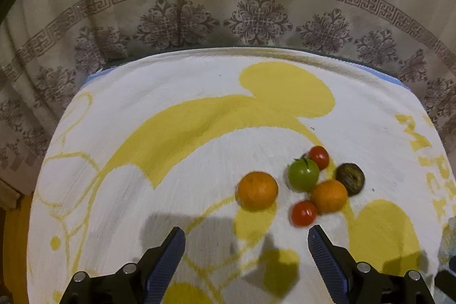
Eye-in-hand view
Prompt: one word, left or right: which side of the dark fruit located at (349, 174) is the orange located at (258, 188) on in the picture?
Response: Left

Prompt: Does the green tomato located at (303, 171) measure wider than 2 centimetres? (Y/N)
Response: Y

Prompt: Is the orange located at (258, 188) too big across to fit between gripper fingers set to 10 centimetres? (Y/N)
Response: N

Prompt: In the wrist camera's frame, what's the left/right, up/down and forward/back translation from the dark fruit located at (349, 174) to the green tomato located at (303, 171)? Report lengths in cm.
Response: 6.0 centimetres left / 0.3 centimetres up / 1.0 centimetres back

